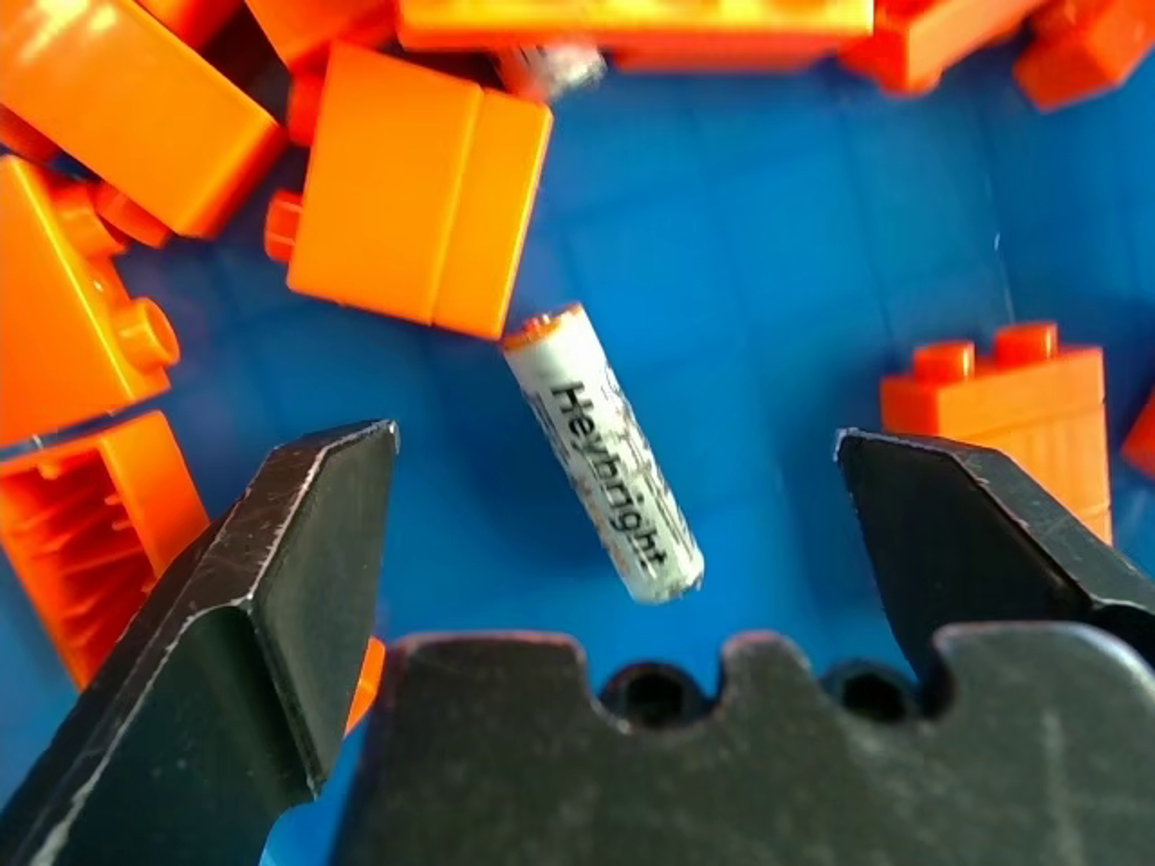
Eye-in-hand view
the orange brick grasp width = 3.0 centimeters
the battery grasp width = 1.4 centimeters
the battery maximum length = 5.1 centimeters
the orange brick–the battery distance = 4.6 centimeters
camera range to the orange brick = 9.7 centimeters
